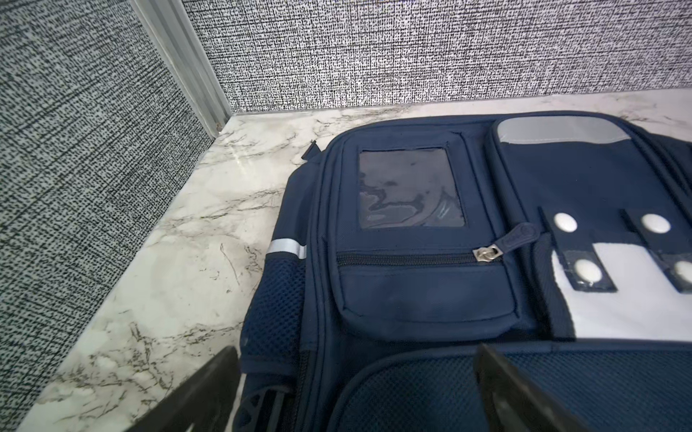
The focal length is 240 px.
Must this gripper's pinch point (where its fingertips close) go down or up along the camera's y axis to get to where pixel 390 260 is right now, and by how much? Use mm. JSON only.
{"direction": "up", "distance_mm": 23}

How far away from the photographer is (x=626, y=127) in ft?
0.72

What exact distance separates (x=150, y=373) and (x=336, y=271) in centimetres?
14.9

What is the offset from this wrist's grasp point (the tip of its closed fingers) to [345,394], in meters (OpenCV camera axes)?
(-0.002, 0.033, 0.026)

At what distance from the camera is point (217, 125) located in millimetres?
398

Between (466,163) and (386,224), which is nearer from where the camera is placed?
(386,224)

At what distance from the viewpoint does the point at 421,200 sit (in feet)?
0.65

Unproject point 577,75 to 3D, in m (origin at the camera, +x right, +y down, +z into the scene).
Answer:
(0.356, -0.207, 0.376)

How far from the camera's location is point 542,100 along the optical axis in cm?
39.0

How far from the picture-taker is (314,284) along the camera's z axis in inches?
6.16

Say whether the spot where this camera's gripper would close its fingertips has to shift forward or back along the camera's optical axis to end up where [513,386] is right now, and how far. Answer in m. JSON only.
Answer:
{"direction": "back", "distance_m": 0.024}

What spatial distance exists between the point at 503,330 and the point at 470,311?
0.02 meters

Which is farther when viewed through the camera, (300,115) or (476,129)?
(300,115)

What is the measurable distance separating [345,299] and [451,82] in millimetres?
393

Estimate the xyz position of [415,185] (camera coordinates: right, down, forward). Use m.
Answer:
(0.056, -0.026, 0.208)

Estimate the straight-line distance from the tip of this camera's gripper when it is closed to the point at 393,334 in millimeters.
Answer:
51

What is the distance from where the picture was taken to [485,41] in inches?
14.08

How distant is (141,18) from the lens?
312 mm

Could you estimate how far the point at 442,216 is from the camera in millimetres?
185

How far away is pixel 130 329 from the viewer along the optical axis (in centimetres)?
19.3

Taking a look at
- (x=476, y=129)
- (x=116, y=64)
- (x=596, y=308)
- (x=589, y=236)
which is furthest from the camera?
(x=116, y=64)

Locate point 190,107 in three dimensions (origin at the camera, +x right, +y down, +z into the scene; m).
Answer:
(-0.239, -0.155, 0.362)

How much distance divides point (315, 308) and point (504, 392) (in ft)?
0.33

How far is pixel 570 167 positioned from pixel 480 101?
264 mm

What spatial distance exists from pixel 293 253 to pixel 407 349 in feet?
0.30

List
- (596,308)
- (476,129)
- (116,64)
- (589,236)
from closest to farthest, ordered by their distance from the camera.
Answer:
(596,308)
(589,236)
(476,129)
(116,64)

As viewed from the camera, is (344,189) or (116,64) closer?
(344,189)
